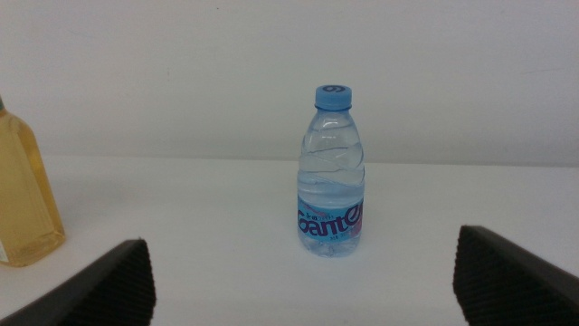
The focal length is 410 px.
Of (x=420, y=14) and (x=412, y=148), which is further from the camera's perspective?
(x=412, y=148)

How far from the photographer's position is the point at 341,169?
34.8 cm

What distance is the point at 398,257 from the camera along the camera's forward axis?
40.2 cm

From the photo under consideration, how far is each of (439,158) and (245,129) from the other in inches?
12.08

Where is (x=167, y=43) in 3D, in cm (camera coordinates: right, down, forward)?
(-16.9, -17.7, 60.0)

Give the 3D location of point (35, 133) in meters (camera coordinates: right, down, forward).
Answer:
(-0.408, -0.052, 0.677)

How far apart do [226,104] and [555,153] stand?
1.664 ft

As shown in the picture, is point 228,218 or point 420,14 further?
point 420,14

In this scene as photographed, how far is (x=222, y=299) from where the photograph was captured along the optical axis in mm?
353

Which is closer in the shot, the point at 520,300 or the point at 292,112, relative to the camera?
the point at 520,300

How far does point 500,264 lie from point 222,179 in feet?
1.56

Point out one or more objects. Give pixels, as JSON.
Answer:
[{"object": "water bottle", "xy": [331, 172]}]

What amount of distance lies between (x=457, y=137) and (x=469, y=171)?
0.08m

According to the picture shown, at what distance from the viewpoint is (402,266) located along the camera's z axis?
390 mm

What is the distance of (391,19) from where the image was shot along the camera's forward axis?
0.56m

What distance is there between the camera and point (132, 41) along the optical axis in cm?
60.2

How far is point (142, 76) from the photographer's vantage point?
2.047ft

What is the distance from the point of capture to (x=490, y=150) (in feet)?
2.06
